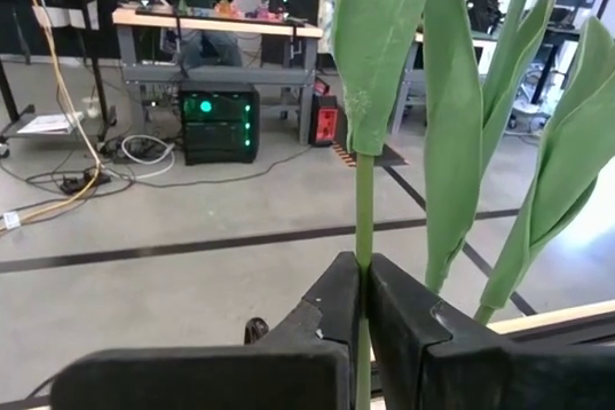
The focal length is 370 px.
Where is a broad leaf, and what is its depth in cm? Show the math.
Location: (452, 150)
Opposite edges: (425, 144), (480, 144)
Span in the image = 480 − 425 = 55 px
Actual span ≈ 1.6 cm
Depth = focal length × actual span ÷ span in the image = 370 × 1.6 ÷ 55 = 10.8 cm
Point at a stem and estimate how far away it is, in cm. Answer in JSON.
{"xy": [365, 159], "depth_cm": 9.8}
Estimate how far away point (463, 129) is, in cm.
10.7
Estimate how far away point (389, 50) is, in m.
0.088
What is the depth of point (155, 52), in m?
2.514
